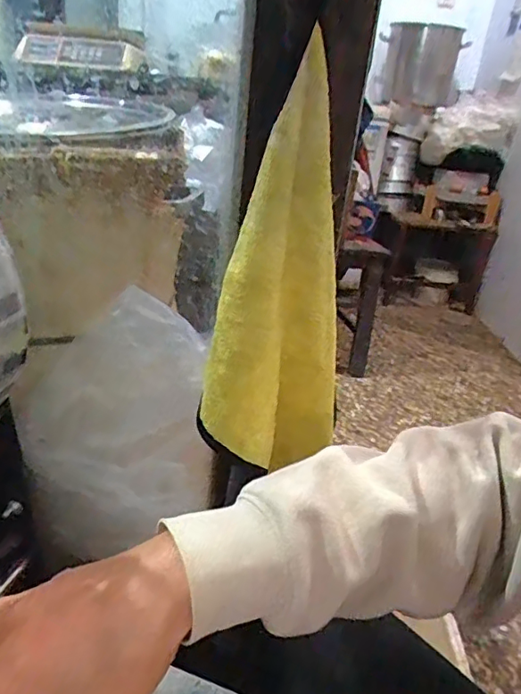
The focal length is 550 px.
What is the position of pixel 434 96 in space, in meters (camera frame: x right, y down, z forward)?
(0.828, -1.188, 2.590)

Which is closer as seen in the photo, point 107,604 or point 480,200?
point 107,604

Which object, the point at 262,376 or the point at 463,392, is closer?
the point at 262,376

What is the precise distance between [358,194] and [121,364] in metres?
1.402

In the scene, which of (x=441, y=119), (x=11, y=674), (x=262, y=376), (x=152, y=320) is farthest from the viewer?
(x=441, y=119)

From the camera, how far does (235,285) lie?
0.388 m

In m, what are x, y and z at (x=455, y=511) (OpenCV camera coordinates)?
(0.126, 0.106, 0.352)

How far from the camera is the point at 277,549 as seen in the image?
31.2cm

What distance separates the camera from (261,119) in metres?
0.385

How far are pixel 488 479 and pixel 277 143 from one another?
0.258m

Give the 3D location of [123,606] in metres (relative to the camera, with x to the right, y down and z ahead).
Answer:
(-0.073, 0.139, 0.292)

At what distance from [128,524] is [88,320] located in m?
0.217

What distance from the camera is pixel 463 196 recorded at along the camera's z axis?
258.7 cm

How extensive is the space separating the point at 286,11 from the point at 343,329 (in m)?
1.740

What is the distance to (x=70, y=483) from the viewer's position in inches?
21.93

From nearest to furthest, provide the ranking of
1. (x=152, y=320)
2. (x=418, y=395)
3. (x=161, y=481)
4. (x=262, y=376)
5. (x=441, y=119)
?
1. (x=262, y=376)
2. (x=152, y=320)
3. (x=161, y=481)
4. (x=418, y=395)
5. (x=441, y=119)

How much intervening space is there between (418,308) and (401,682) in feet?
7.147

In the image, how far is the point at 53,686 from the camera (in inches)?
10.93

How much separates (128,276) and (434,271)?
2286 mm

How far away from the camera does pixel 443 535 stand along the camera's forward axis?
0.359 m

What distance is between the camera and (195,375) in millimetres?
534

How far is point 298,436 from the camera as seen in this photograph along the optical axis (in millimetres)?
453

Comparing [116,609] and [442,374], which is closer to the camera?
[116,609]
